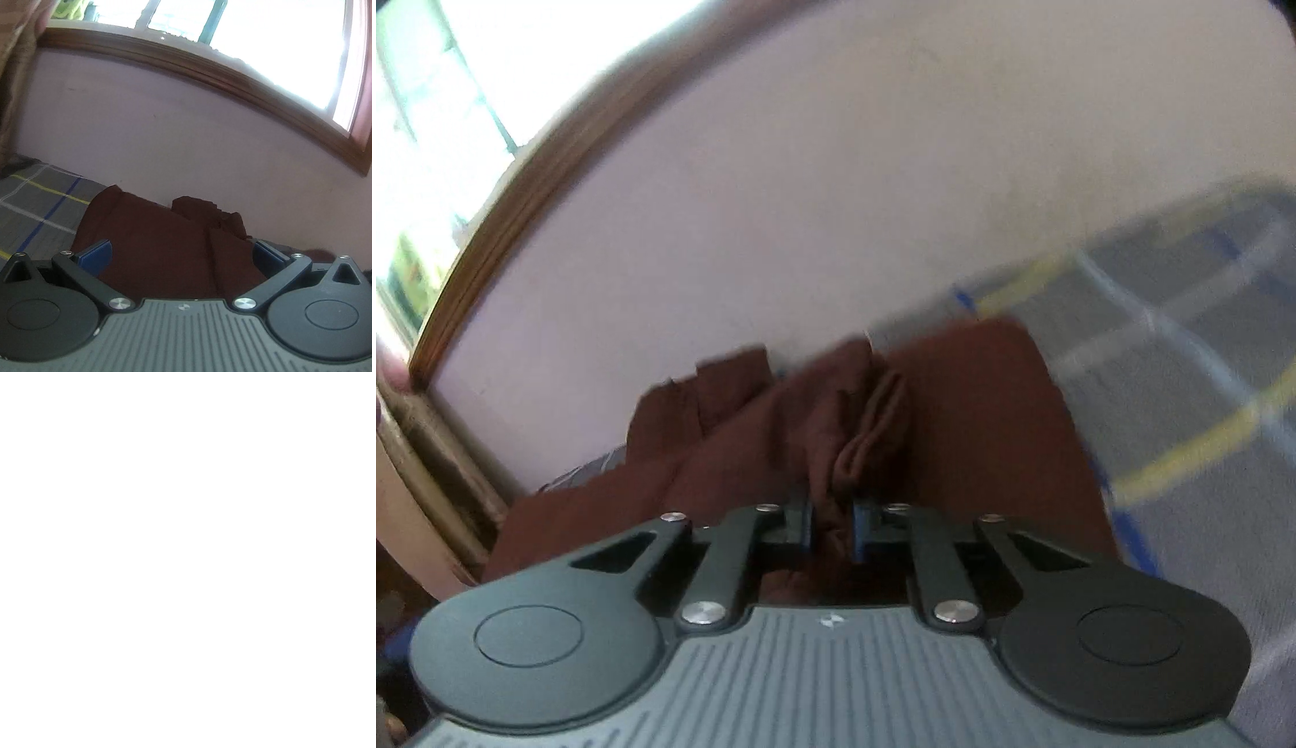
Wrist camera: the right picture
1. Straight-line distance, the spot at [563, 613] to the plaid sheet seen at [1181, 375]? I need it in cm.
26.9 cm
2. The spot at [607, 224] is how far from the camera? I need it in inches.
17.5 in
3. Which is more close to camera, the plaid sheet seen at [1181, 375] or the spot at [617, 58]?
the plaid sheet seen at [1181, 375]
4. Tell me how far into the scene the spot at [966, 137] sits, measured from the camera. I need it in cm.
37.6 cm
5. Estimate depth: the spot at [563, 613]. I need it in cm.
5.1 cm
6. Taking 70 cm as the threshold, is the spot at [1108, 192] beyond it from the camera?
no
